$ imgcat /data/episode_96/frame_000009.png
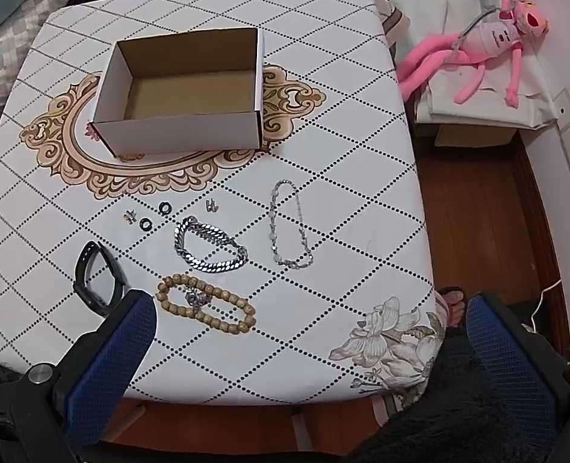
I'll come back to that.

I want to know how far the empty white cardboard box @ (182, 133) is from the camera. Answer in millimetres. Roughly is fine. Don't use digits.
three hundred sixty-one millimetres
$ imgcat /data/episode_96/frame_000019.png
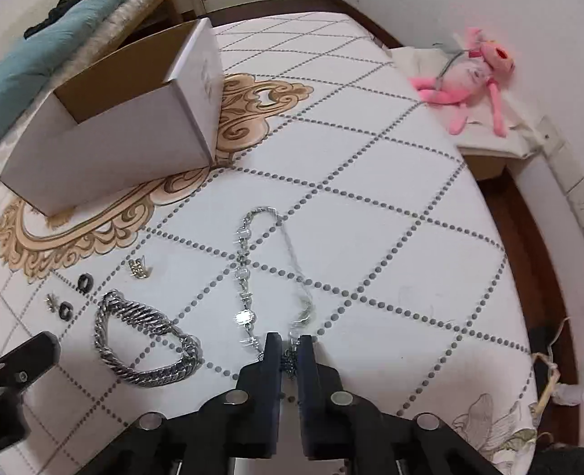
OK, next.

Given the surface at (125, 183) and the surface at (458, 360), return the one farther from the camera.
the surface at (125, 183)
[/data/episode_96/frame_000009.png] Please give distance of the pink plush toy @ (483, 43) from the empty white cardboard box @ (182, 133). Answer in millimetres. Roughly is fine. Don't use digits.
seven hundred forty-four millimetres
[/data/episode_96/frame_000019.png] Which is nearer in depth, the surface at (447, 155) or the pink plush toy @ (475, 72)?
the surface at (447, 155)
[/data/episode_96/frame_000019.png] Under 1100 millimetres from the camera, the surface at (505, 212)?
yes
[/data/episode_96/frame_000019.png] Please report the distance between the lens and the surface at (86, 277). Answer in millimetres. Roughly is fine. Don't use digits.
one hundred fifty-one millimetres
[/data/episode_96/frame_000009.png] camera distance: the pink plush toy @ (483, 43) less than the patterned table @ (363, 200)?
no
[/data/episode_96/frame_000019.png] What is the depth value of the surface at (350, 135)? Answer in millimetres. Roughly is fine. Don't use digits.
one hundred eighty-one millimetres
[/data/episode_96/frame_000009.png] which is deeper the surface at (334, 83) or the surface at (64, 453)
the surface at (334, 83)
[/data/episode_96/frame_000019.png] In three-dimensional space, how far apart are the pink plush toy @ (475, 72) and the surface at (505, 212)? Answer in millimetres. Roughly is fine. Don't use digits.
three hundred eighty-nine millimetres
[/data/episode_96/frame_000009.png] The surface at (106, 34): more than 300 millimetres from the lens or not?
yes
